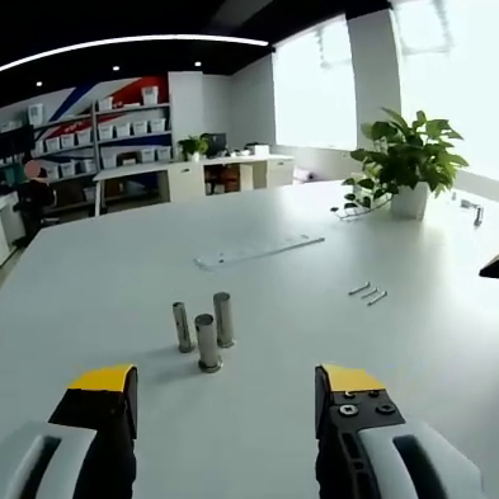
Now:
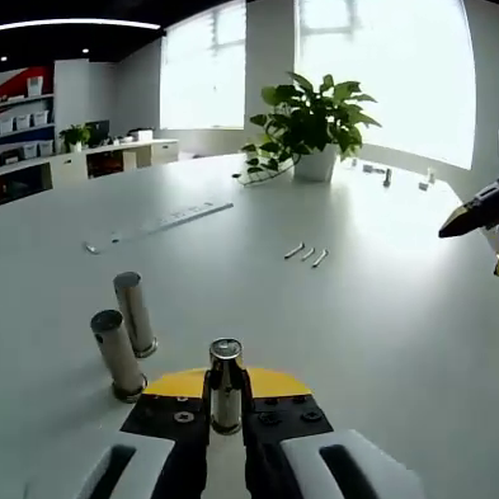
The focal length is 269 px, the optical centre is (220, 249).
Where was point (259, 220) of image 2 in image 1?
[343, 256]
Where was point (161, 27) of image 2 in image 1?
[269, 43]
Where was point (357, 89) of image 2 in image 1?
[446, 126]
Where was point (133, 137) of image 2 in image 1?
[250, 151]
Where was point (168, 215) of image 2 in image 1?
[268, 243]
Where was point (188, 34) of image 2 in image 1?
[296, 51]
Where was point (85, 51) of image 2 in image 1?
[198, 64]
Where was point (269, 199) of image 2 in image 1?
[360, 236]
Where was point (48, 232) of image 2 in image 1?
[166, 245]
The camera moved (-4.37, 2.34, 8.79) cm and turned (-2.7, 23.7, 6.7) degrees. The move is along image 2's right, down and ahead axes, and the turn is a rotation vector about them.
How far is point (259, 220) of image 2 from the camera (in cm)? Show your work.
Match in image 1: (343, 256)
Lens distortion: too large to triangulate
Estimated depth: about 46.1 cm
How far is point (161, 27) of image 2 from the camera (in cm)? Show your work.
Match in image 1: (269, 43)
Lens distortion: too large to triangulate
Estimated depth: about 317.7 cm
